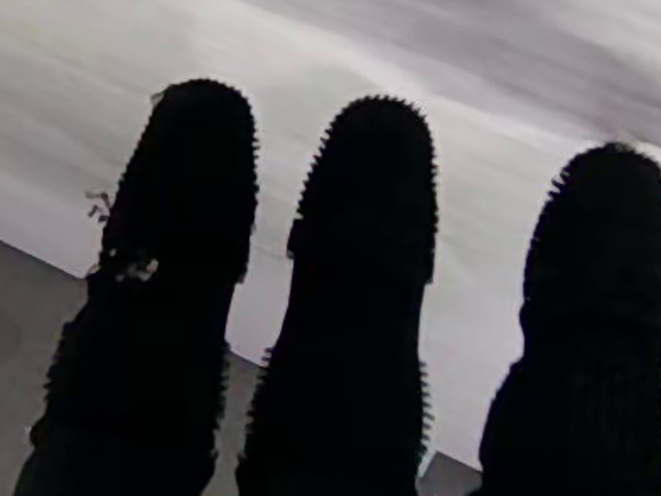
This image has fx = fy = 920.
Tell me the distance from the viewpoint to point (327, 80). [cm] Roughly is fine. 16
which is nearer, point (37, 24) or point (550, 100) point (550, 100)
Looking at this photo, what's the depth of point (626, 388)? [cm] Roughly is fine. 11
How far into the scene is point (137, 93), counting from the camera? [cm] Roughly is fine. 20
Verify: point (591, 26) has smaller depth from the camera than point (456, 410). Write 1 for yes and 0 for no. 1
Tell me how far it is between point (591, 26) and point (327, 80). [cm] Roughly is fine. 5
